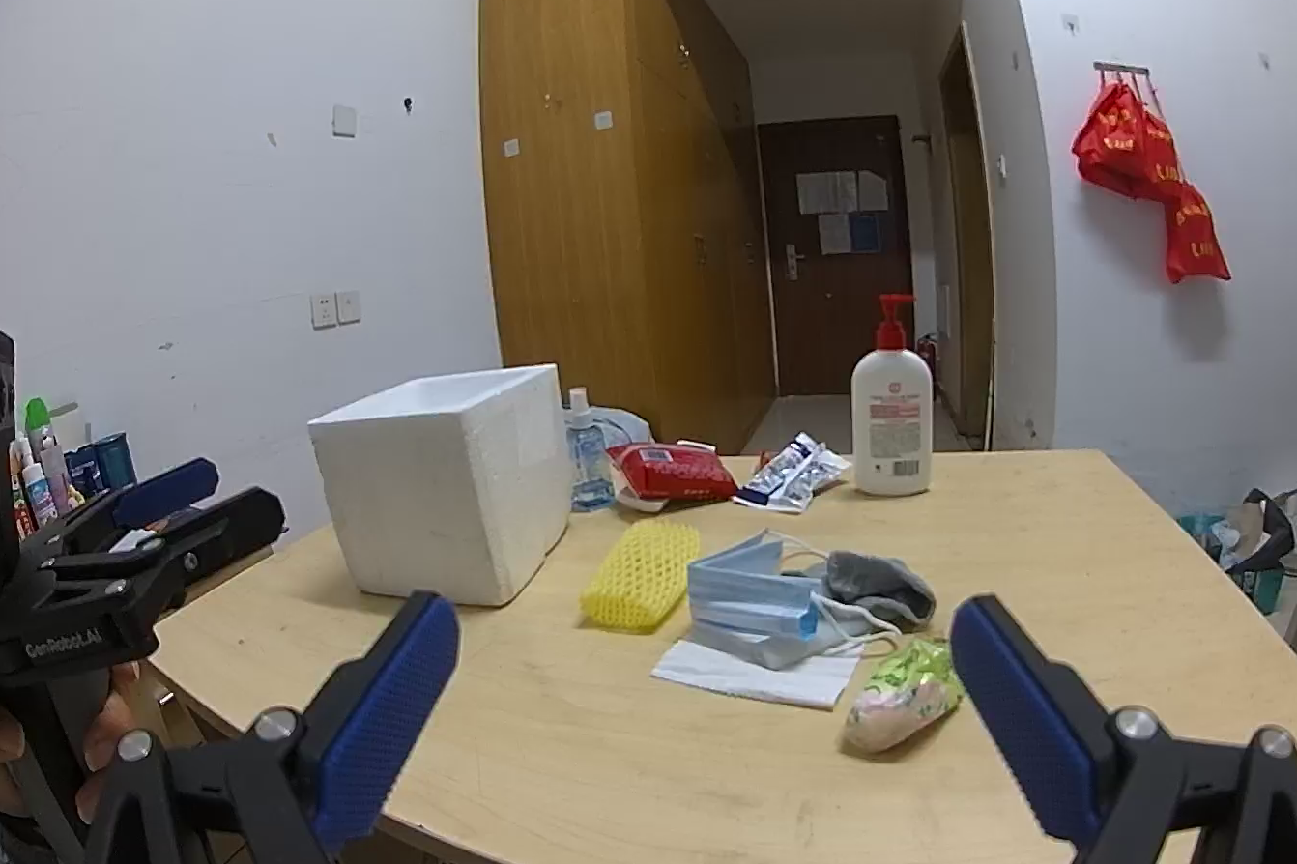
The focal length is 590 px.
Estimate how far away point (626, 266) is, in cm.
187.1
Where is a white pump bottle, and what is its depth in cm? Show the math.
Position in the image: (891, 413)
Opposite edges: (892, 295), (892, 497)
Size in pixels = 497 - 295 = 202 px
Physical size ≈ 20.1 cm
Distance = focal length · physical size / size in pixels = 590 · 20.1 / 202 = 58.7 cm
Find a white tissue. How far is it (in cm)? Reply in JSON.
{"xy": [751, 674], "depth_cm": 33.1}
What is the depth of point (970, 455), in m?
0.665
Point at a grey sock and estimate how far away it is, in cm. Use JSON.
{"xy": [881, 587], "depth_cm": 37.1}
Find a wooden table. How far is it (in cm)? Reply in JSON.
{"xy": [1041, 562], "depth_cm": 40.8}
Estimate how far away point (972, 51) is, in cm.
191.8
